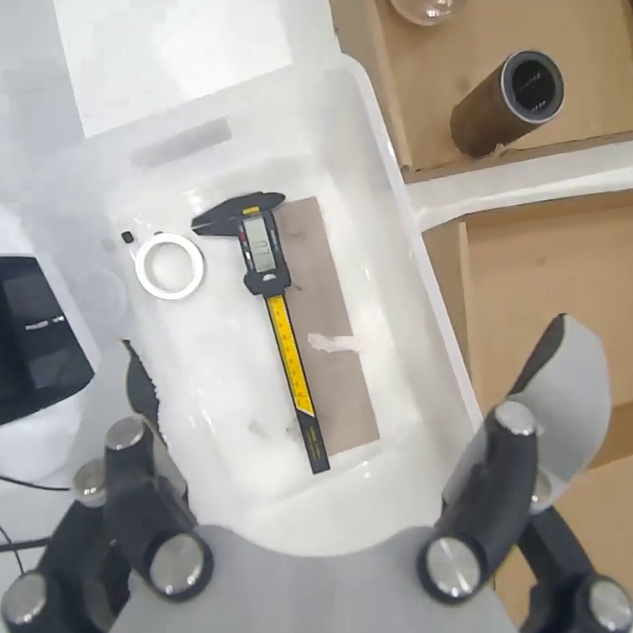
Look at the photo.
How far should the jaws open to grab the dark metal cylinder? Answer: 0.050m
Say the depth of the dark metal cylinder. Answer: 0.232m
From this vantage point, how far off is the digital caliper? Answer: 0.287m
